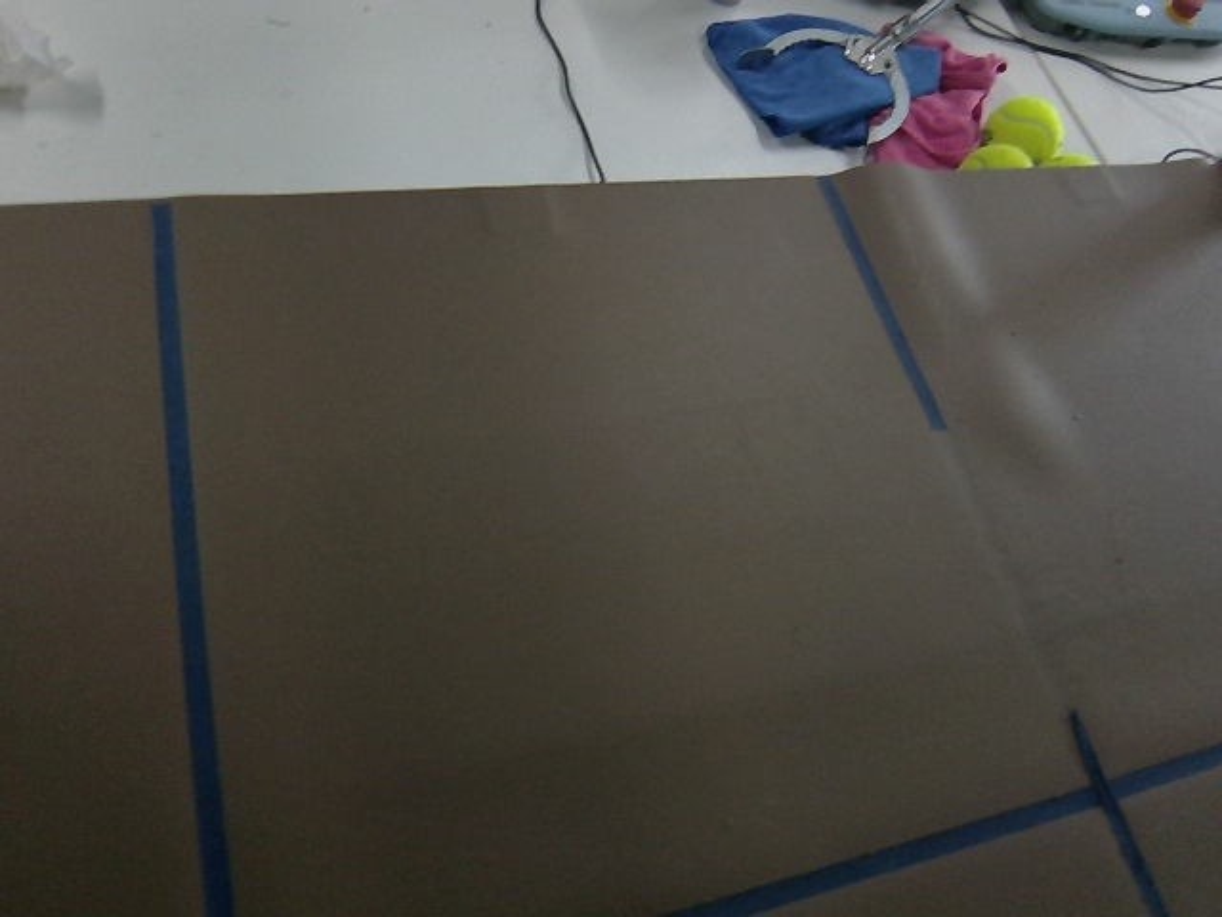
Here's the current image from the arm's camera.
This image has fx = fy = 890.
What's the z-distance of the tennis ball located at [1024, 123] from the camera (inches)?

That's 30.0 inches.

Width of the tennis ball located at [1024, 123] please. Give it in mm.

Looks like 63 millimeters.

